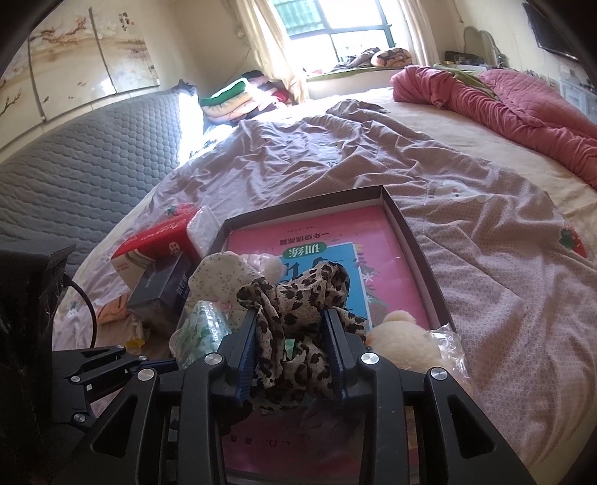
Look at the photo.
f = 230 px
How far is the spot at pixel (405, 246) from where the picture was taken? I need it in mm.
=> The spot at pixel (405, 246) sits about 214 mm away.
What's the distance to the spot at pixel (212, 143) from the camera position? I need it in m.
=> Its depth is about 1.236 m.
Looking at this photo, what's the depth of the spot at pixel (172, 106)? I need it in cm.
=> 117.9 cm from the camera.
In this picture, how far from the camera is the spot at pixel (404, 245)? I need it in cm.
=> Maybe 21.8 cm.
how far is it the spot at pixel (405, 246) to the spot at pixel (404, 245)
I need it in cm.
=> Estimated: 0.4 cm.
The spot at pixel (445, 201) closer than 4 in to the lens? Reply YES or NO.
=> NO
